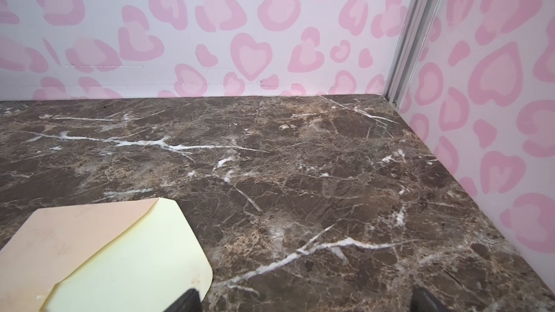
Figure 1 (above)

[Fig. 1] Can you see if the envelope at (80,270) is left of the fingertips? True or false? True
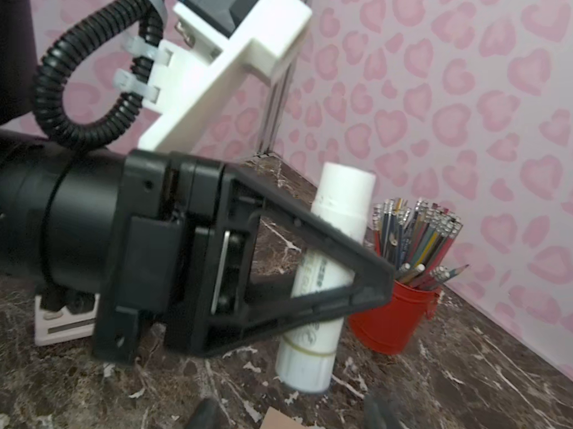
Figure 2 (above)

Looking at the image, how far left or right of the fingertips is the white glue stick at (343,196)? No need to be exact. 24 mm right
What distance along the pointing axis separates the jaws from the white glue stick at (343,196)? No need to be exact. 75 mm
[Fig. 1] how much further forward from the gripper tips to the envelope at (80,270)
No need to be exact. 60 mm
